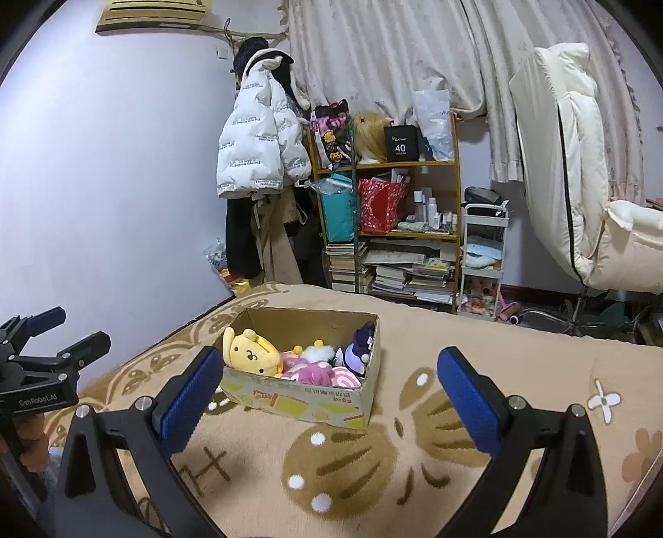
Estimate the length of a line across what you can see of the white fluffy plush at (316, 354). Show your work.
Physical size ≈ 5.8 cm
Edge pixels: (300, 354), (335, 354)
Apparent size = 335 - 300 = 35 px
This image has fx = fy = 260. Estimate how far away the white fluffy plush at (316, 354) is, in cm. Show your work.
Distance from the camera = focal length · physical size / apparent size = 260 · 5.8 / 35 = 43.1 cm
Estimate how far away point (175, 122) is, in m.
1.051
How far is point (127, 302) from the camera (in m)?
1.007
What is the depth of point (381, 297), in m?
1.323
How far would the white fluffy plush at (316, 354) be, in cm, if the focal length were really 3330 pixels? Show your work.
Distance from the camera = focal length · physical size / apparent size = 3330 · 5.8 / 35 = 551.8 cm
